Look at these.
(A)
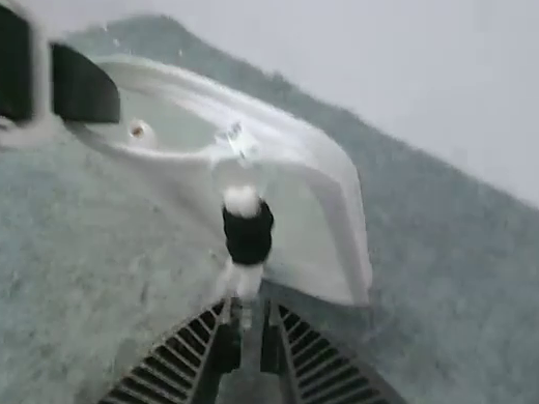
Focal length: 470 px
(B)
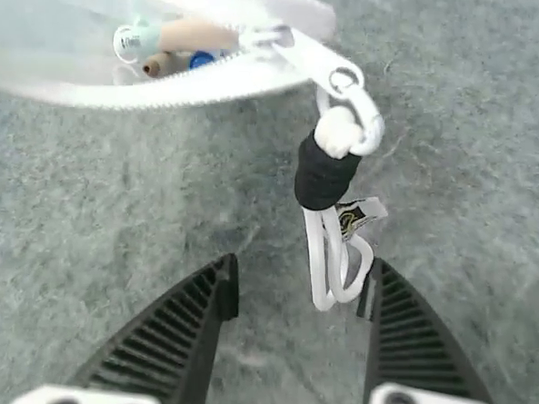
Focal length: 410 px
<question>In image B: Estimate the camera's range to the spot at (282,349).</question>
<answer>About 21.5 cm.</answer>
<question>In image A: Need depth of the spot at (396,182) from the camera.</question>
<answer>The depth is 44.3 cm.</answer>
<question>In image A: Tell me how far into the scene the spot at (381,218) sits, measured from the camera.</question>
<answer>It's roughly 40.3 cm from the lens.</answer>
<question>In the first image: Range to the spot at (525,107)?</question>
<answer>Around 41.6 cm.</answer>
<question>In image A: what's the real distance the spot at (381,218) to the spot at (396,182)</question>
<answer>I'd say 5.7 cm.</answer>
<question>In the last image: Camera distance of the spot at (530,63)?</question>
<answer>The spot at (530,63) sits about 26.6 cm away.</answer>
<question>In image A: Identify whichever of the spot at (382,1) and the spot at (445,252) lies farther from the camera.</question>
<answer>The spot at (382,1), by depth.</answer>
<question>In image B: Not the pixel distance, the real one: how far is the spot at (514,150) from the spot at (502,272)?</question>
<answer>That's roughly 7.6 cm.</answer>
